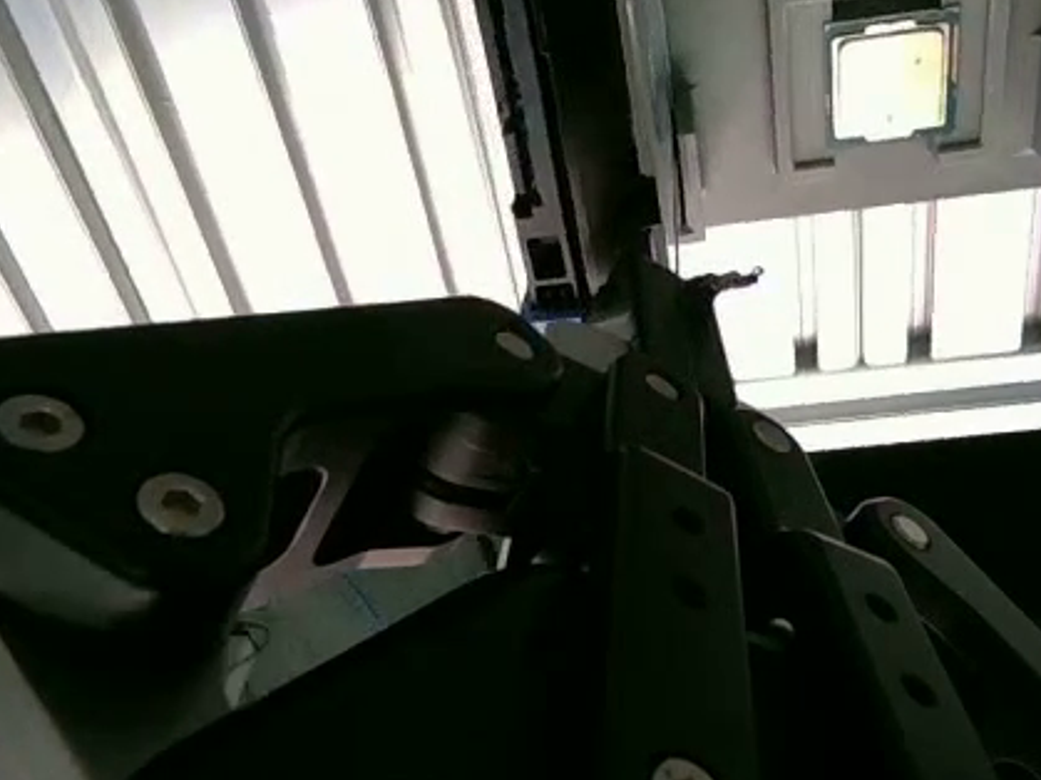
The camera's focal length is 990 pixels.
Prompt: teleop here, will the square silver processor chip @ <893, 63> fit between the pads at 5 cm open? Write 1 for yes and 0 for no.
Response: 1

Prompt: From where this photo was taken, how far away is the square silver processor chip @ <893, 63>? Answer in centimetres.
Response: around 27.5 cm

